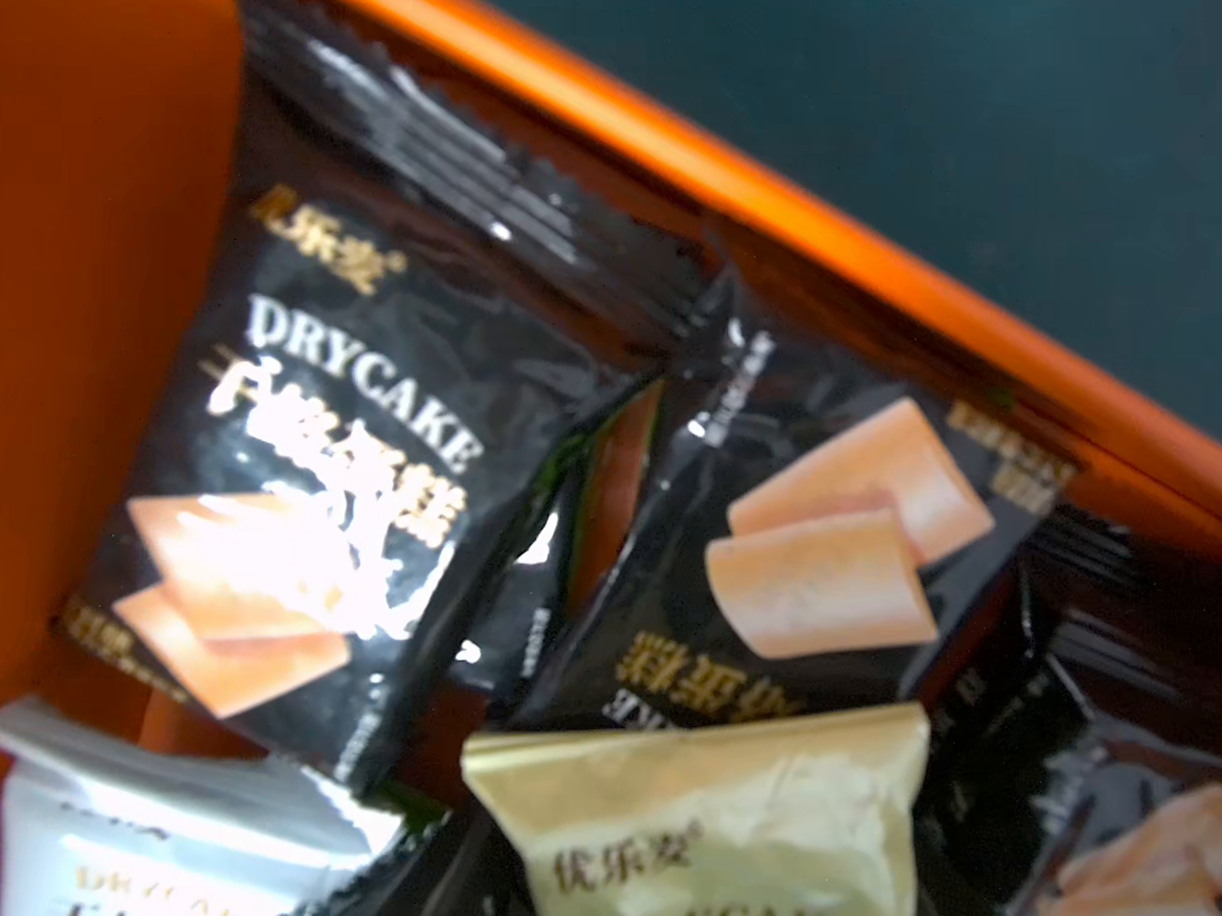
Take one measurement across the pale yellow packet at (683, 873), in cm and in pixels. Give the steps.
True size: about 4.1 cm
Edge pixels: (528, 873), (913, 873)
Size in the image = 913 - 528 = 385 px
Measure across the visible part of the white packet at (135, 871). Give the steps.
True size: about 5.1 cm
Edge pixels: (1, 871), (359, 871)
Size in the image = 359 - 1 = 358 px
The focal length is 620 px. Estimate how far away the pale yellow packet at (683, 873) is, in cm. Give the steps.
Depth = focal length * true size / size in the image = 620 * 4.1 / 385 = 6.6 cm
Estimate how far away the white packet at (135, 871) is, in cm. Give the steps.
Depth = focal length * true size / size in the image = 620 * 5.1 / 358 = 8.8 cm
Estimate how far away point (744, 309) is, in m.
0.07
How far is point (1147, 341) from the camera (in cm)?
10.0
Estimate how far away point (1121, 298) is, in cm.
9.8
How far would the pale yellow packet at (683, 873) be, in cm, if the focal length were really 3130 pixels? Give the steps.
Depth = focal length * true size / size in the image = 3130 * 4.1 / 385 = 33.3 cm
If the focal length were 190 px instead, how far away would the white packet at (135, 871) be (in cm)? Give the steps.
Depth = focal length * true size / size in the image = 190 * 5.1 / 358 = 2.7 cm
